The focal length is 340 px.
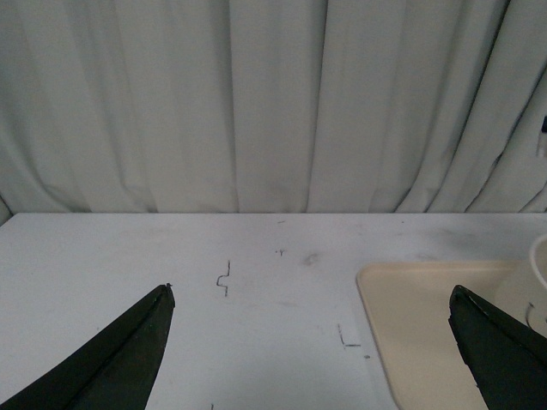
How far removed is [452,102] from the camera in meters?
0.481

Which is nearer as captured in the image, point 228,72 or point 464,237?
point 228,72

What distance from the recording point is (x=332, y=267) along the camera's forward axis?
1.608 ft

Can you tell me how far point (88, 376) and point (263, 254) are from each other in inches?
17.80

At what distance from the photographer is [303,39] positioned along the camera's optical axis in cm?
42.9

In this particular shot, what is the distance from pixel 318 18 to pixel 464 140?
0.932 ft

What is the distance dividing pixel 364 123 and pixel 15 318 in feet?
1.696

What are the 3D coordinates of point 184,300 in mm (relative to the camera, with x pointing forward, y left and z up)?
(432, 113, -122)

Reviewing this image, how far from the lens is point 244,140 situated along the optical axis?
0.506m

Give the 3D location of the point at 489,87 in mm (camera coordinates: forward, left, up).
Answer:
(468, -295, 161)

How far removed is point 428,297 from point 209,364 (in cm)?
28.3

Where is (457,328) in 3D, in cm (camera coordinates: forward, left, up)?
(9.6, -5.2, -3.5)

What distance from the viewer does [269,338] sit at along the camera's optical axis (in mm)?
383

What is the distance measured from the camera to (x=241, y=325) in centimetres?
39.9

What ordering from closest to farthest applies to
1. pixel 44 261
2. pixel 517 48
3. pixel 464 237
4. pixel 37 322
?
pixel 37 322 → pixel 517 48 → pixel 44 261 → pixel 464 237

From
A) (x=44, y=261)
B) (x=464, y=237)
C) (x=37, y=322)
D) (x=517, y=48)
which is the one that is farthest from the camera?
(x=464, y=237)

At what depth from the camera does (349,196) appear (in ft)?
1.911

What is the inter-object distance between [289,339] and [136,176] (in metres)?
0.357

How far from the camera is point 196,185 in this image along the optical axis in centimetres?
56.5

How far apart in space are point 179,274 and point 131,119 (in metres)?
0.234

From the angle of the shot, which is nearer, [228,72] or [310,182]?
[228,72]

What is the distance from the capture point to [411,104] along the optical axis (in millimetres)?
488

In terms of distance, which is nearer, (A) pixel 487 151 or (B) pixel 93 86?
(B) pixel 93 86
